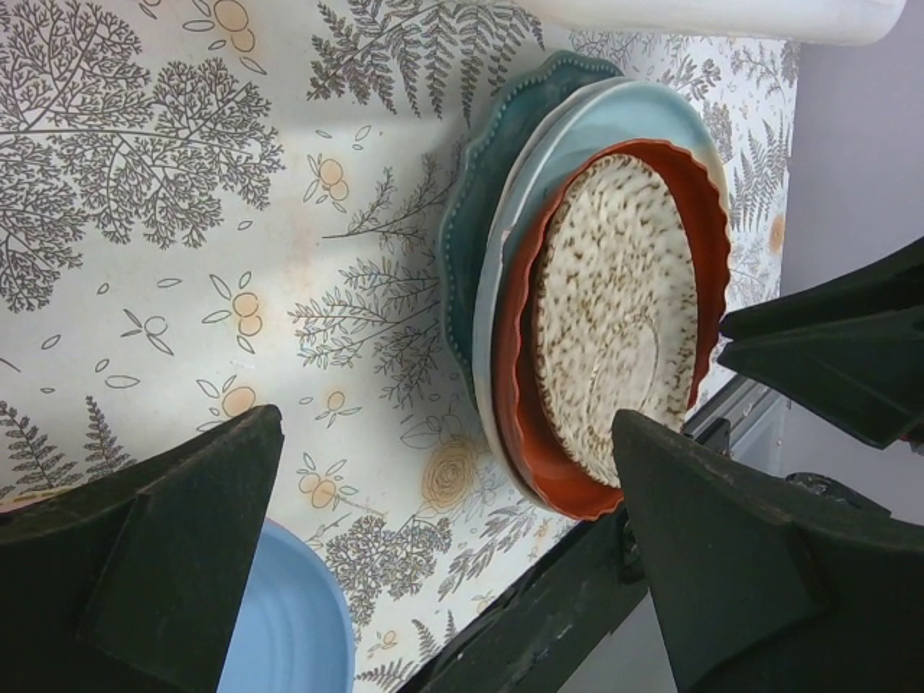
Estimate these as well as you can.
Depth-wise, along the approach, the teal plate seen at (x=527, y=100) lies in front of the fingers by 0.163 m.
I need to move sideways to line up with the light blue plate seen at (x=293, y=646), and the move is 0.057 m to the left.
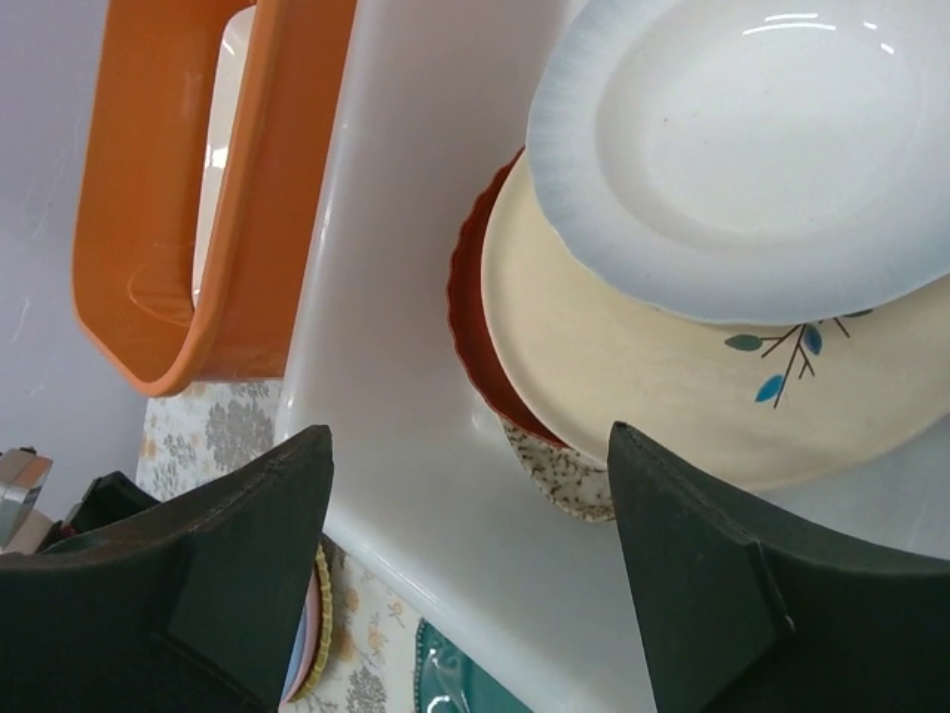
Depth-wise, along the approach, the speckled plate seen at (x=572, y=482) lies in front of the fingers by 0.073 m.
I need to move sideways to line up with the teal plate seen at (x=453, y=684), and the move is 0.013 m to the left.
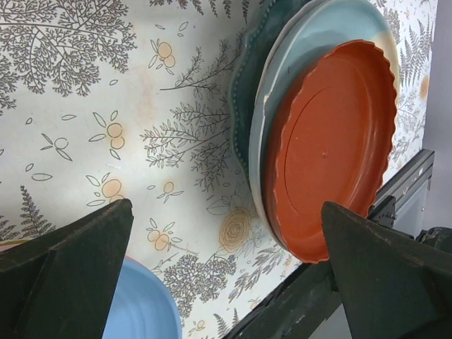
Depth-wise, along the approach, the teal plate seen at (x=286, y=2) lies in front of the fingers by 0.166 m.
I need to move sideways to line up with the teal plate seen at (x=286, y=2), and the move is 0.043 m to the right.
